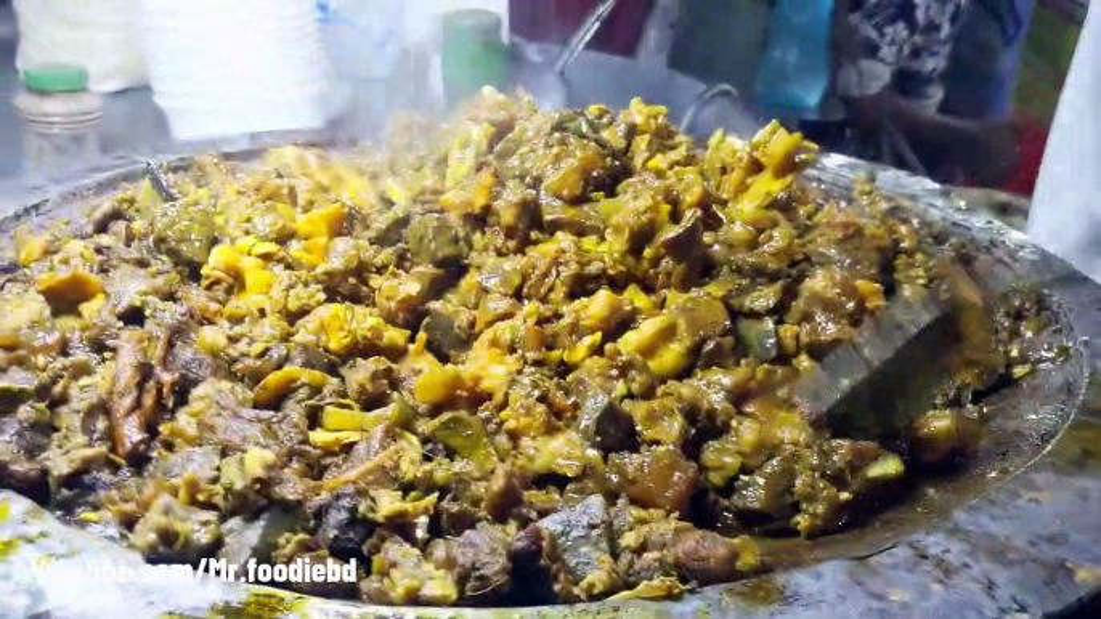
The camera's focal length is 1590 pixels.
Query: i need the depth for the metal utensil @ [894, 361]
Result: 101.3 cm
